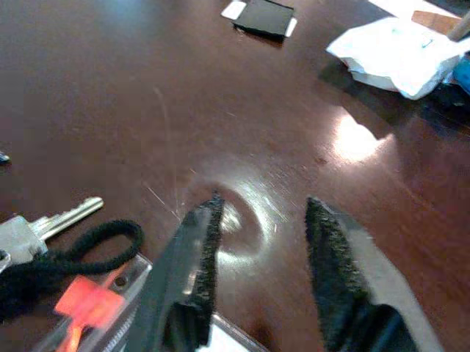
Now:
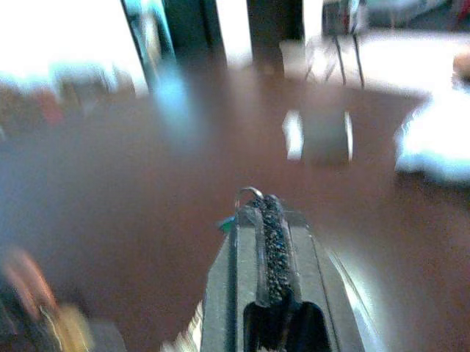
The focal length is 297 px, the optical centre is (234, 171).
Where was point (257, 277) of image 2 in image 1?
moved
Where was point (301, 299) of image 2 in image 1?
on the gripper
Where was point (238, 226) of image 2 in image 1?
on the gripper
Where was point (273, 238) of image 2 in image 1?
on the gripper
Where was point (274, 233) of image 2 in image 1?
on the gripper
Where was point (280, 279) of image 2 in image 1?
on the gripper
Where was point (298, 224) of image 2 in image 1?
on the gripper
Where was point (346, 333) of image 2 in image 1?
on the gripper
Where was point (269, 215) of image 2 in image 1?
on the gripper
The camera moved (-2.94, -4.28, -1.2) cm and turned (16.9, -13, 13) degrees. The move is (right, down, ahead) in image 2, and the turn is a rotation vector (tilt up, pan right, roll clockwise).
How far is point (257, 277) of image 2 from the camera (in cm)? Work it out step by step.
Same point in image 1: it moved, so can't triangulate
Depth: about 6.9 cm
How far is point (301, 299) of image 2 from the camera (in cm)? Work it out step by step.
Same point in image 1: it moves with the camera, so can't triangulate
Depth: about 6.5 cm
